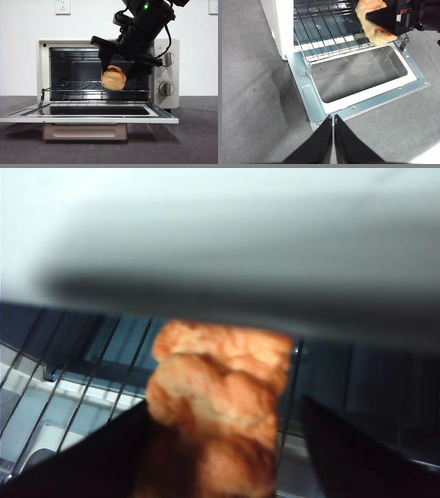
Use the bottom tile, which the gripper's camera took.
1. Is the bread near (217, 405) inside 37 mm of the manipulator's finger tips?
Yes.
